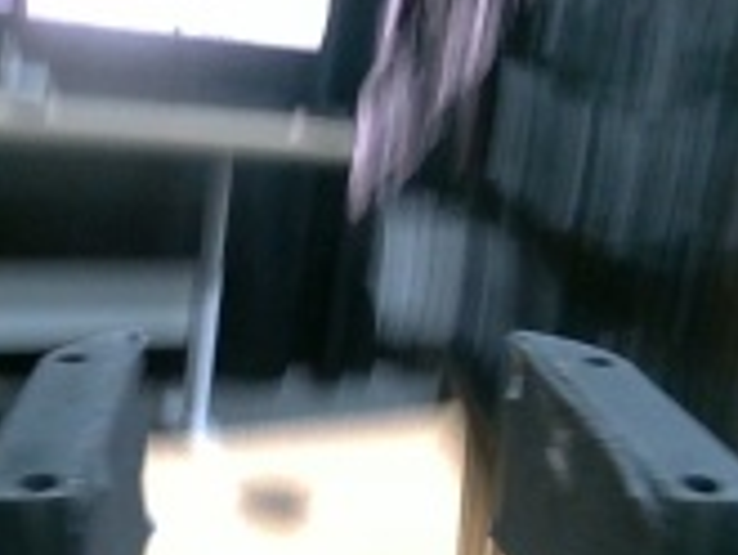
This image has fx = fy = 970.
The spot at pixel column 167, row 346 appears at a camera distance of 216.7 cm.
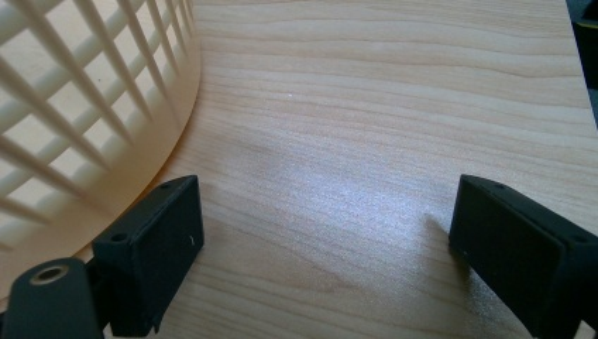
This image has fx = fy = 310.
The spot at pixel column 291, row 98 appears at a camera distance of 13.3 cm.
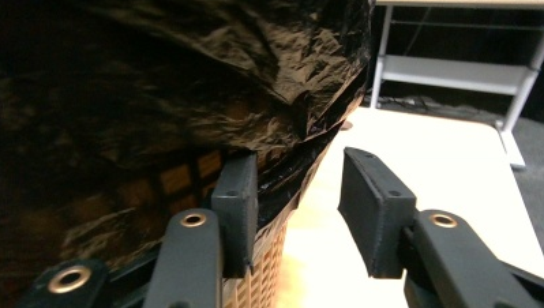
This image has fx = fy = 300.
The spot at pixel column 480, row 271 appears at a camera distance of 5.3 cm.
